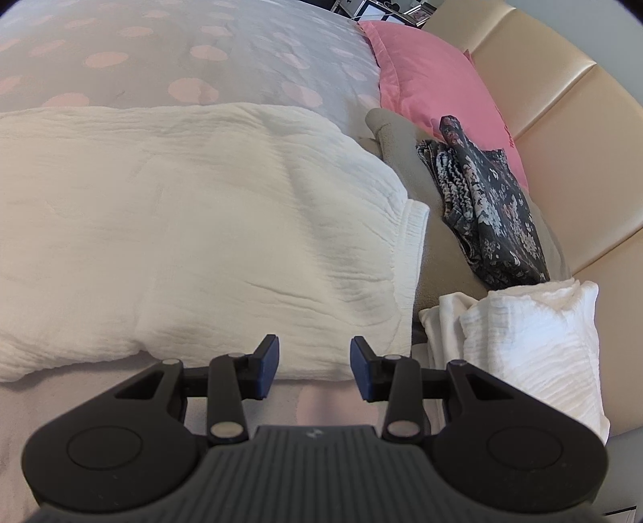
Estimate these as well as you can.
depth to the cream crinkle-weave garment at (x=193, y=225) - 21.7 centimetres
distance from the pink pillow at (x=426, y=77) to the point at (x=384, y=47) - 28.3 centimetres
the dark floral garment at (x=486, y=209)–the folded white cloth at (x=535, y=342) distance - 15.0 centimetres
